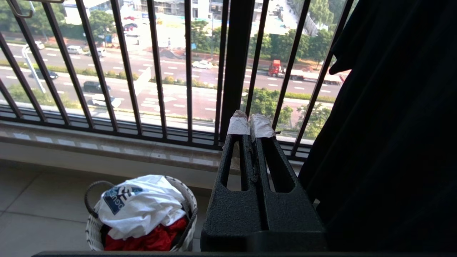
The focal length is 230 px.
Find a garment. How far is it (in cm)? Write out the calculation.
Position in the image: (142, 203)
Edges: (130, 179), (150, 231)
Span in the image = √((150 − 130)² + (231 − 179)²) = 56 px
True span ≈ 19.9 cm
Distance from the camera = focal length × true span ÷ span in the image = 230 × 19.9 ÷ 56 = 81.7 cm
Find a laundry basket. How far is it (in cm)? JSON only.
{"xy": [94, 228], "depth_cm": 82.3}
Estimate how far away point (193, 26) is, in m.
0.834
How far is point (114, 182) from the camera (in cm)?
132.2
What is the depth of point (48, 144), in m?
1.150
